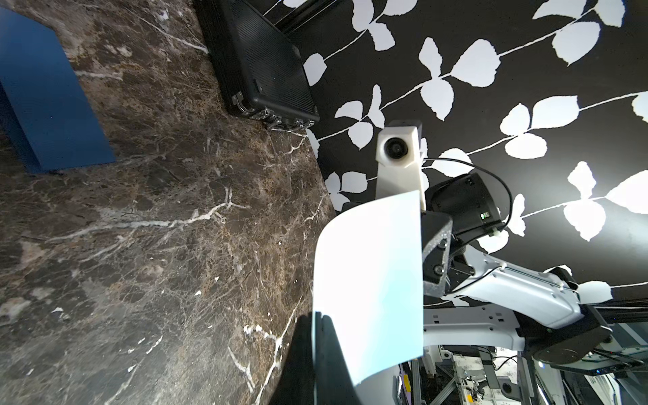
the blue paper at pixel (50, 124) left/right of gripper: left
the black case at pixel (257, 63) lateral offset relative to the gripper: 10.7 centimeters left
forward gap from the gripper tips along the tool axis to the black case: 39.8 centimeters
fingers to the blue paper at pixel (50, 124) forward along the tool axis: 13.3 centimeters
